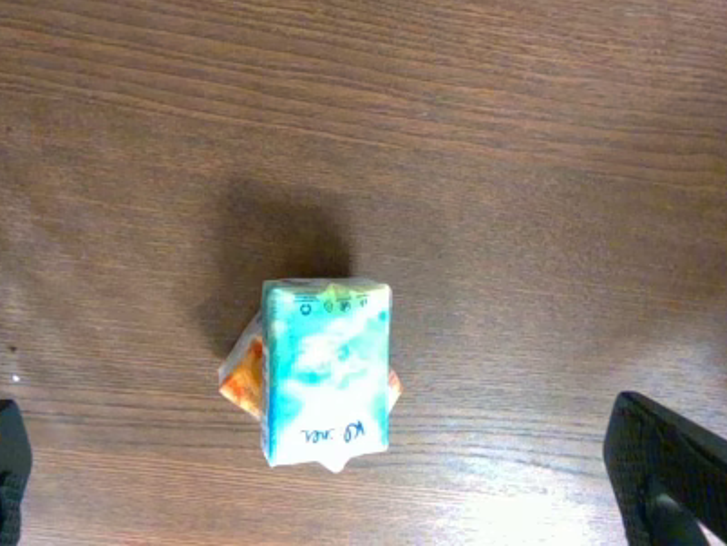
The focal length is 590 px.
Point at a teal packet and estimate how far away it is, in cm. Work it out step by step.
Position in the image: (326, 313)
Endpoints: (264, 375), (387, 375)
Apparent span = 387 - 264 = 123 px
True span ≈ 5.2 cm
Distance = focal length · true span / apparent span = 590 · 5.2 / 123 = 24.9 cm
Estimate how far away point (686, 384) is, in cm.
30.7
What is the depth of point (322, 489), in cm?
31.2
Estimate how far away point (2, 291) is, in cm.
27.8
